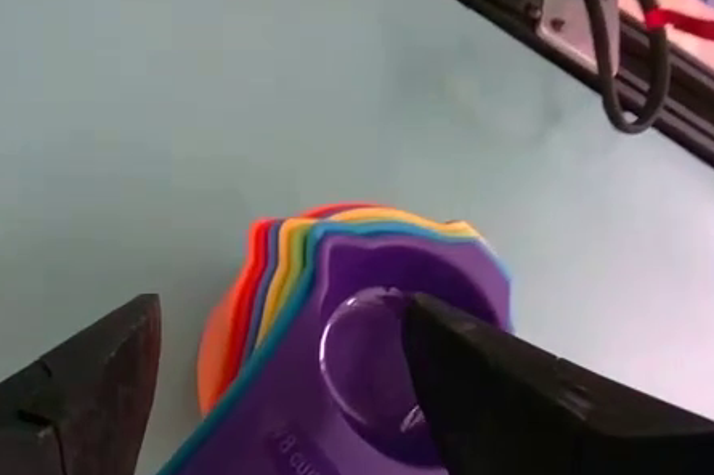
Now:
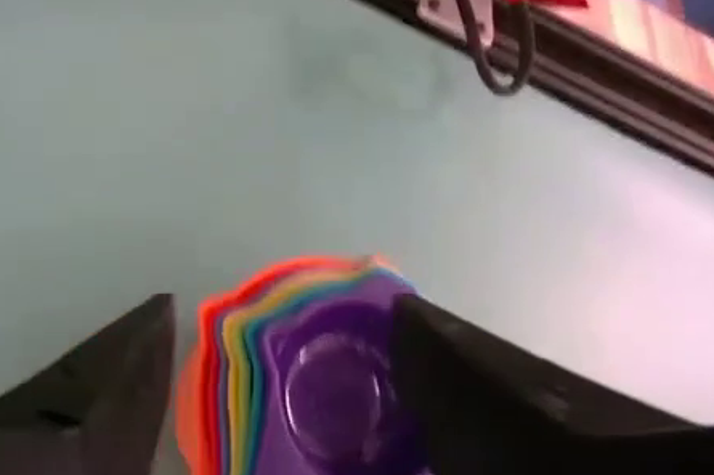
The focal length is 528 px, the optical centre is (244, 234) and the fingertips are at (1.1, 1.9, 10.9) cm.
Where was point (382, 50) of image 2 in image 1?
[495, 68]
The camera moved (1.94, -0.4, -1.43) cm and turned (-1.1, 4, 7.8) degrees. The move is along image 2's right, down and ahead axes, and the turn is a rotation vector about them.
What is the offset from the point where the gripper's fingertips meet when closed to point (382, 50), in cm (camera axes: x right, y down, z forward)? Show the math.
Same point in image 1: (495, 68)
Lens distortion: small
Without the rotation = (495, 68) rotated by (1.1, -4, -7.8) degrees = (428, 32)
Shift in x = 428 - 382 = 46 px
Pixels from centre = 428 - 244 = 184 px
Depth = (focal length * move right - pixels from centre * move ahead) / shift = (528 * 1.94 - 184 * (-1.43)) / 46 = (1024.32 - (-263.12)) / 46 = 1287.44 / 46 = 28.0 cm
Right of the camera = (x - centre x) * depth / focal length = (382 - 244) * 28.0 / 528 = 7.3 cm
Down from the camera = (y - centre y) * depth / focal length = (50 - 234) * 28.0 / 528 = -9.8 cm
From the fingertips = (right, down, depth) - fingertips = (7.3, -9.8, 28.0) - (1.1, 1.9, 10.9) = (6.2, -11.7, 17.1) cm
Between the fingers? no
